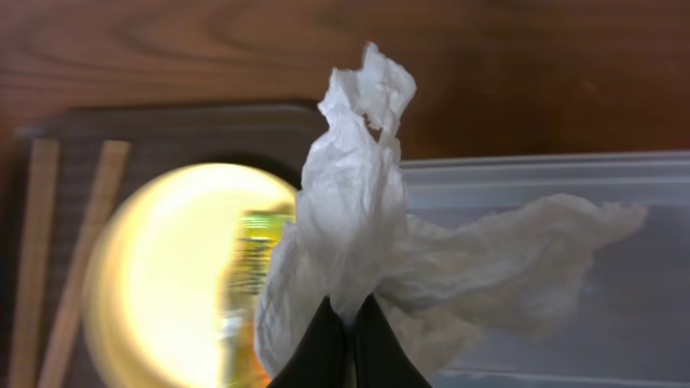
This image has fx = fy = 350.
> Along the approach direction, how far is the yellow plate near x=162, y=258 past the fingertips? Measure in cm. Round it. Leave out the unit.
15
> Lateral offset, tool tip to the yellow plate? Measure in cm. Round it.
14 to the left
